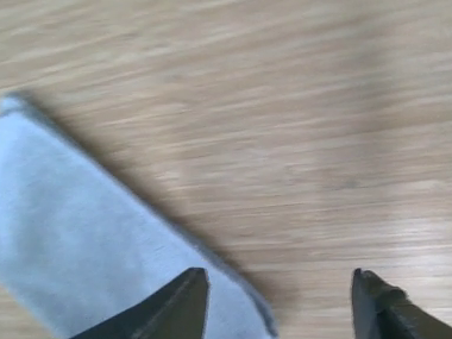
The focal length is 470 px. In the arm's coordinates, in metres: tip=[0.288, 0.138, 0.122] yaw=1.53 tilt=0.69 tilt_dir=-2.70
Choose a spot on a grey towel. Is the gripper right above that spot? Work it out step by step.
Grey towel: at (48, 224)
Going straight down, the gripper lands at: (355, 203)
Offset right in the picture ≈ -0.203 m
Offset up in the picture ≈ -0.027 m
Picture right, in the arm's axes = (cos(yaw), sin(yaw)) = (cos(1.53), sin(1.53)) = (0.041, 0.999)
Picture up, in the arm's axes = (-sin(yaw), cos(yaw)) = (-0.999, 0.041)
Move = offset right × picture right + offset up × picture up = -0.203 × (0.041, 0.999) + (-0.027) × (-0.999, 0.041) = (0.019, -0.204) m
Goal = tip + move = (0.288, 0.138) + (0.019, -0.204) = (0.307, -0.066) m
Length of the move = √(0.019² + (-0.204)²) = 0.205 m
Lined up (within 0.02 m)? 0.205 ≥ 0.02, so no
